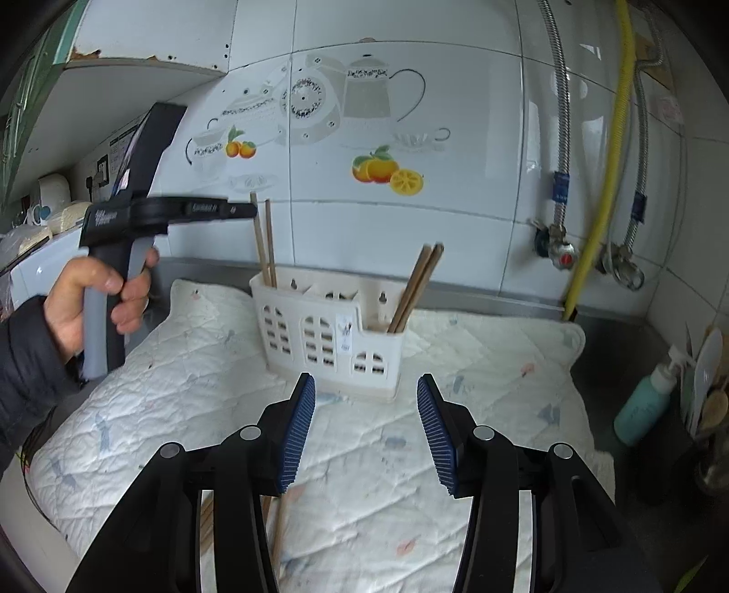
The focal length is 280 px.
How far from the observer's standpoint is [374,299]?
13.78 inches

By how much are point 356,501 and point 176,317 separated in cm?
50.7

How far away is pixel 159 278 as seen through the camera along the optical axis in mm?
549

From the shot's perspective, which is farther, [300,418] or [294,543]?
[294,543]

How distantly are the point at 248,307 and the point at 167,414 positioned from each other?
9.34 inches

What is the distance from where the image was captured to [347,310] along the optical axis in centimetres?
29.4

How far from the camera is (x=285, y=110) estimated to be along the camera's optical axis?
1.077 ft

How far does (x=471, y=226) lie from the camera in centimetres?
35.7

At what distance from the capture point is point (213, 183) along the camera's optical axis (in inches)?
16.21

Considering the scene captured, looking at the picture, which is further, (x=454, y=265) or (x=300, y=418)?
(x=454, y=265)

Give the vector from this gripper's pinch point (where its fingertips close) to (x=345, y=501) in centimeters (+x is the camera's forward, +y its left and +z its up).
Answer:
(10.1, 1.9, -15.2)

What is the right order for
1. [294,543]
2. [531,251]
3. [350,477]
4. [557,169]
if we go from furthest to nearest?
[531,251] → [557,169] → [350,477] → [294,543]

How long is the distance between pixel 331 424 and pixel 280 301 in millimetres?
159

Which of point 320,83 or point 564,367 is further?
point 564,367

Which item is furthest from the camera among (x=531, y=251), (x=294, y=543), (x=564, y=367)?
(x=564, y=367)

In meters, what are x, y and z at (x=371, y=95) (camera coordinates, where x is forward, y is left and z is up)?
(0.297, -0.010, 0.290)

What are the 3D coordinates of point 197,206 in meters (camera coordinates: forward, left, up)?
(0.167, 0.119, 0.074)

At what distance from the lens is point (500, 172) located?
30.9 cm

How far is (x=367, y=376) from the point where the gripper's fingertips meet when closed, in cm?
21.2

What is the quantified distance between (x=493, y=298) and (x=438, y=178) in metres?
0.184

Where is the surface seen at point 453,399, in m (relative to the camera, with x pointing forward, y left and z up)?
(0.353, -0.121, -0.120)

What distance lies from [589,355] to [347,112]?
0.538 meters

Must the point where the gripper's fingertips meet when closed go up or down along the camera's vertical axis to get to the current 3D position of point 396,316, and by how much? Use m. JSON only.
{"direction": "up", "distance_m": 0.031}

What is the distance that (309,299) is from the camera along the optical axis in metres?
0.299

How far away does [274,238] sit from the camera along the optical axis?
0.441m

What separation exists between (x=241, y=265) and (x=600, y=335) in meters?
0.635

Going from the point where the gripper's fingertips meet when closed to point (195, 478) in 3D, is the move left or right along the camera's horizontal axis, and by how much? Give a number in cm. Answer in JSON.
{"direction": "left", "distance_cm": 4.9}
